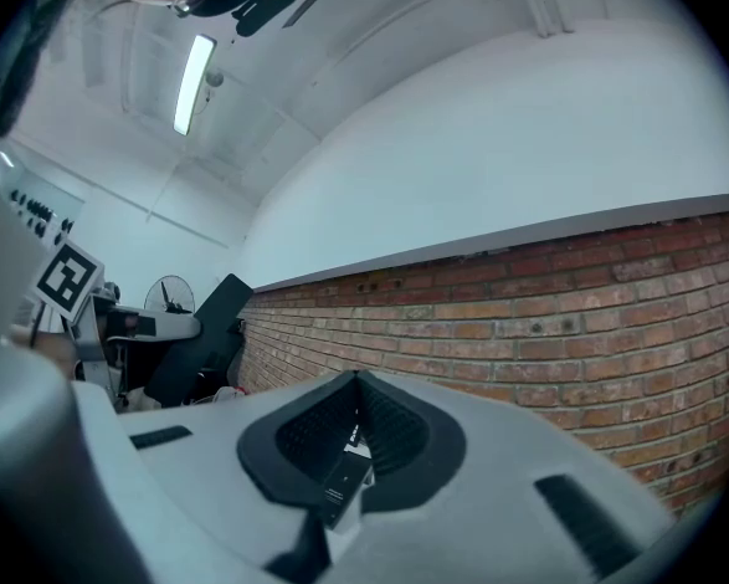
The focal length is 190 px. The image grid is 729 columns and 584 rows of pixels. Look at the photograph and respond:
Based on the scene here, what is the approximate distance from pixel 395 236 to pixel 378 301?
10.86 inches

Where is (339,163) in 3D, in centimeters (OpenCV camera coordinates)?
(-16.7, -89.4, 112.9)

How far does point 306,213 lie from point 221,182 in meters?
2.580

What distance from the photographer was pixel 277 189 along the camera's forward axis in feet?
7.154

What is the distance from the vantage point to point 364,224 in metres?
0.745

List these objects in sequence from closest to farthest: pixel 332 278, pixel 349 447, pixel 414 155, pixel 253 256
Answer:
pixel 349 447, pixel 414 155, pixel 332 278, pixel 253 256

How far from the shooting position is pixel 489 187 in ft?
1.425

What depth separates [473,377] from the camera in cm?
46.5

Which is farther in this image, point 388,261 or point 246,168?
point 246,168

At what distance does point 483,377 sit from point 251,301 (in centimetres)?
210.4

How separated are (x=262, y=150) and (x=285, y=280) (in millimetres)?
2015

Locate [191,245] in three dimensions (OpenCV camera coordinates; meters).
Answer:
(-2.430, -0.628, 2.001)

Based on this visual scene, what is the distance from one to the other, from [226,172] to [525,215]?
353.0 cm

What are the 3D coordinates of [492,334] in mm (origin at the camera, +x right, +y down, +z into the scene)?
(358, 123, 467)

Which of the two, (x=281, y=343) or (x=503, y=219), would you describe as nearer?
(x=503, y=219)

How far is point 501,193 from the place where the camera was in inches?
16.15

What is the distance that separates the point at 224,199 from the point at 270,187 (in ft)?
2.731

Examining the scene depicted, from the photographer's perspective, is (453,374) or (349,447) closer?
(453,374)

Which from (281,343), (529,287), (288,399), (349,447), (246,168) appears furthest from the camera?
(246,168)

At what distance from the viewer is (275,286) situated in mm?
1299

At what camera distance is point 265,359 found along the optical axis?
4.127 feet

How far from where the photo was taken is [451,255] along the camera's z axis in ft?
1.831

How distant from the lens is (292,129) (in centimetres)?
155.0
